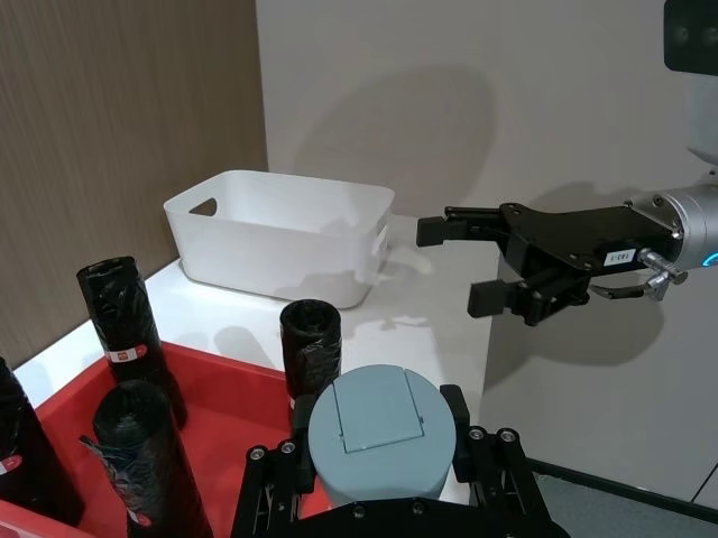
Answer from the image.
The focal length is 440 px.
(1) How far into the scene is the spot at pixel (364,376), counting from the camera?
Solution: 165 mm
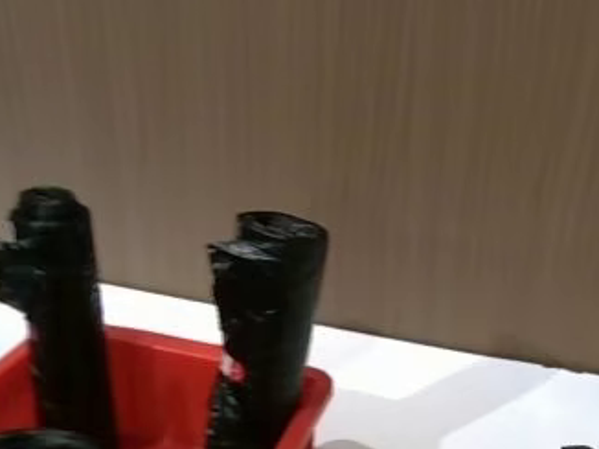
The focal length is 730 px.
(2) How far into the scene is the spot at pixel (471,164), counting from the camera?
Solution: 493 mm
